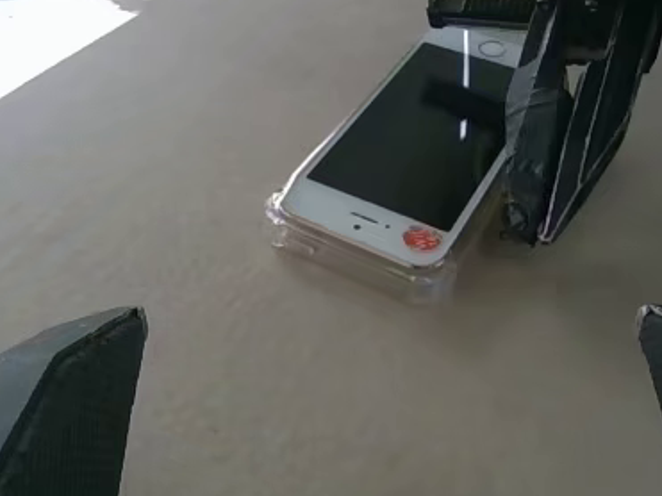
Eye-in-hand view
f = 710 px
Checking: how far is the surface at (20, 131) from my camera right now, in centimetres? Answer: ~24.7 centimetres.
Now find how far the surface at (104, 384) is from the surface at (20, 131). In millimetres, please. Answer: ~190 millimetres.
